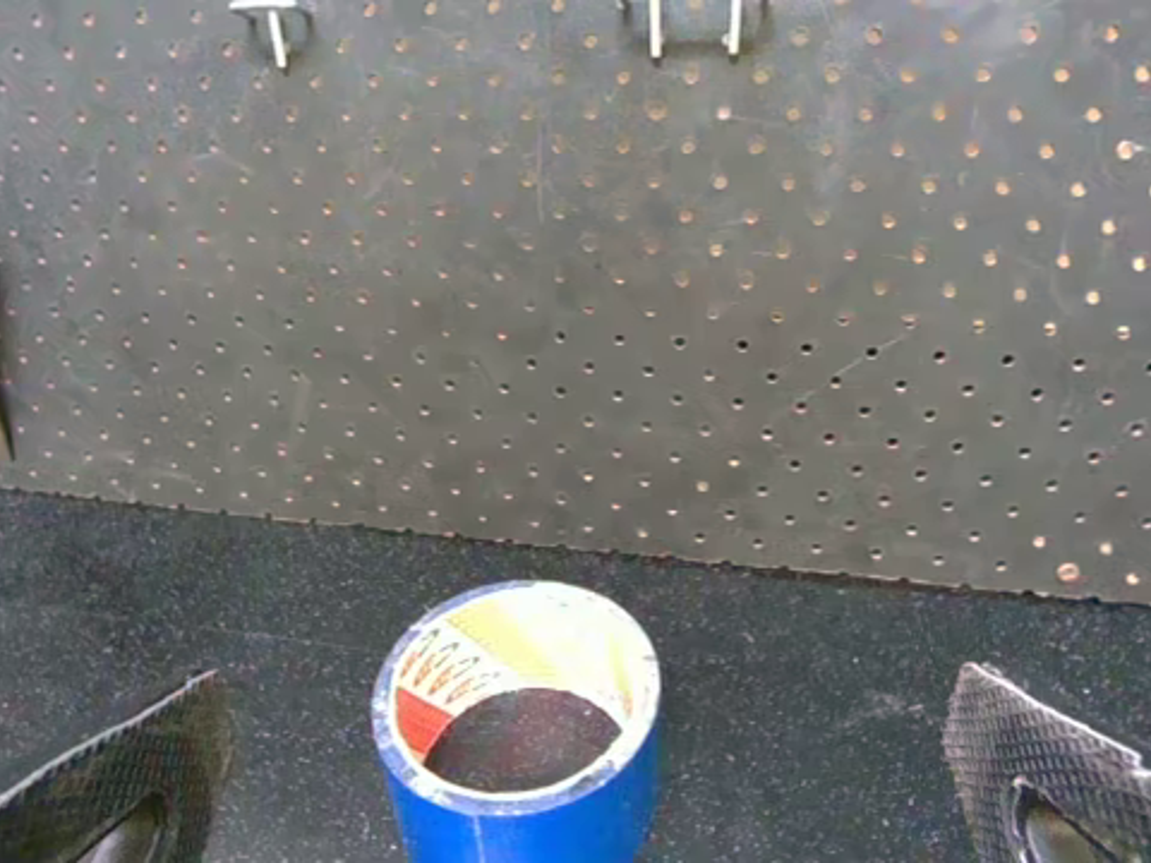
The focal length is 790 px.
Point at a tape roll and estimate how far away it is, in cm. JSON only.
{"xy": [516, 682], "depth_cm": 30.1}
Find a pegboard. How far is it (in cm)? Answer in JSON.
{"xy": [874, 300], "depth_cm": 30.8}
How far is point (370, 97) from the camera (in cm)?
32.5
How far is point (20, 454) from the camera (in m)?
0.44
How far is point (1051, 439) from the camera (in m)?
0.31
